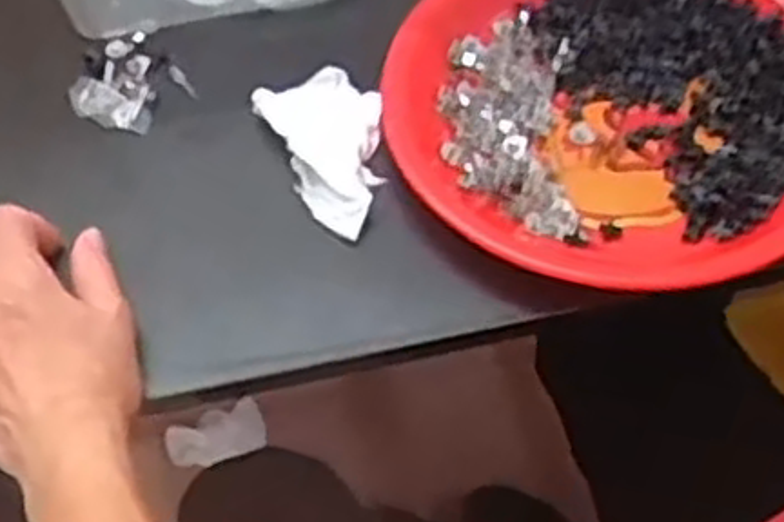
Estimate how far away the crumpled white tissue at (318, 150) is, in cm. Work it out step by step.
Endpoints: (270, 89), (354, 243)
Actual size ≈ 8.9 cm
Size in pixels = √((354 - 270)² + (243 - 89)²) = 175 px
Focal length ≈ 1200 px
Depth = focal length · actual size / size in pixels = 1200 · 8.9 / 175 = 61.0 cm
